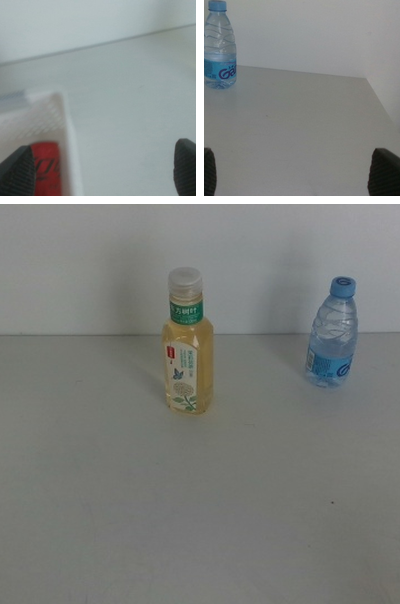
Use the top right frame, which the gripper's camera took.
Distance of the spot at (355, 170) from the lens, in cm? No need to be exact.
Approximately 35 cm.
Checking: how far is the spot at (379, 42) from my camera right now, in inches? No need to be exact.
Approximately 25 in.
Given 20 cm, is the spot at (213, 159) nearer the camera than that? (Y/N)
Y
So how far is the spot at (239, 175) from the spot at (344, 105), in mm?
approx 276 mm
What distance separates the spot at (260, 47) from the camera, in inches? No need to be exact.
The camera is 24 in from the spot at (260, 47).
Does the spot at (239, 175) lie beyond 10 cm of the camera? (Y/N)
Y
